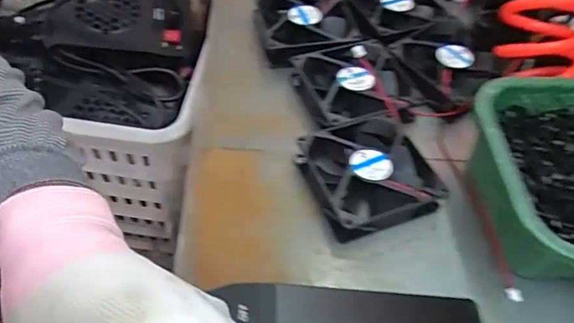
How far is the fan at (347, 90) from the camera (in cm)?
44.4
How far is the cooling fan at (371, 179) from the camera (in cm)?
38.6
